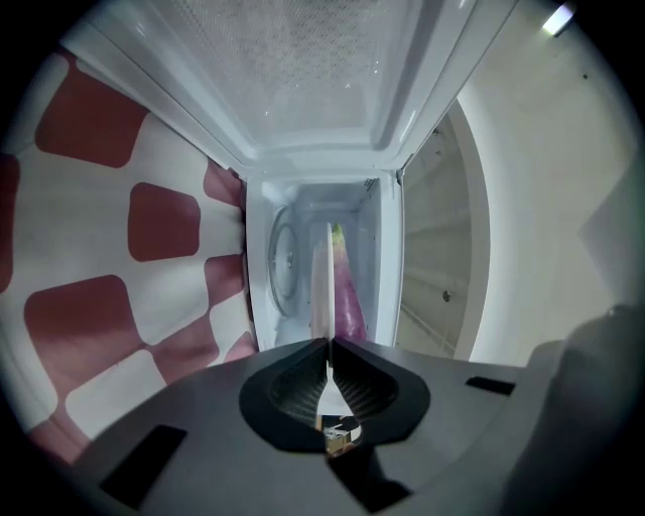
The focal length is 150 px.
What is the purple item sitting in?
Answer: It's inside a white compartment with its door open, which looks like a microwave.
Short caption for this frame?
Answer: Gripper reaching into an open white appliance
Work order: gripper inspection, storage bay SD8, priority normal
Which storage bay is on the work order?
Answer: Bay SD8
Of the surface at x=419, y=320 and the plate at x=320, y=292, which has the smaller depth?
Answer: plate at x=320, y=292
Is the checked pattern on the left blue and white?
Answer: No, the checks on the left are red and white.
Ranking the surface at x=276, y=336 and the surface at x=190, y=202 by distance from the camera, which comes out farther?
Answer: surface at x=276, y=336
